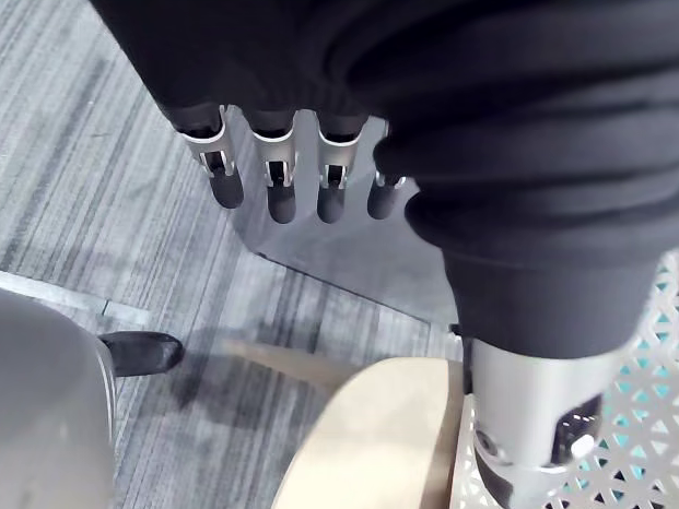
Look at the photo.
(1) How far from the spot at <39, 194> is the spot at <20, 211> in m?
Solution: 0.034 meters
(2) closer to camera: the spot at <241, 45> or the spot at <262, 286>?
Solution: the spot at <241, 45>
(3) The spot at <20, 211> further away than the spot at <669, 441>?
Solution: yes
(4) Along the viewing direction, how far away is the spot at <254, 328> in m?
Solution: 0.606 meters
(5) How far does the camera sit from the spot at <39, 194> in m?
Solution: 0.498 meters
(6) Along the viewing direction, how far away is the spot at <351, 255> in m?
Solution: 0.630 meters
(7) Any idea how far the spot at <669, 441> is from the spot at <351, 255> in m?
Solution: 0.503 meters
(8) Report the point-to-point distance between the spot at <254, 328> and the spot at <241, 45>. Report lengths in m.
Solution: 0.581 meters
